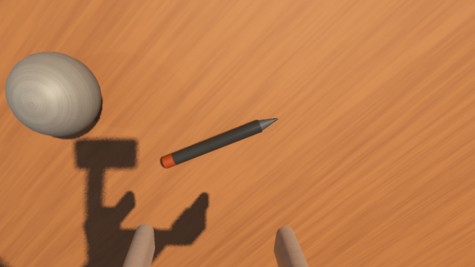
Prompt: Please report the up or down distance, in the wrist camera image, between the gripper's pointing line and the marker seen at column 216, row 142. [m]
Response: A correction of 0.009 metres up.

Prompt: How far must the end effector travel sideways and vertically to aim directly at the surface at column 325, row 73, in m?
Response: Correction is 0.089 metres right and 0.062 metres up.

Prompt: What is the ball seen at column 53, row 94's position relative to the fingertips, in the tool frame, in m?
Response: The move is 0.095 metres left, 0.057 metres up and 0.059 metres forward.

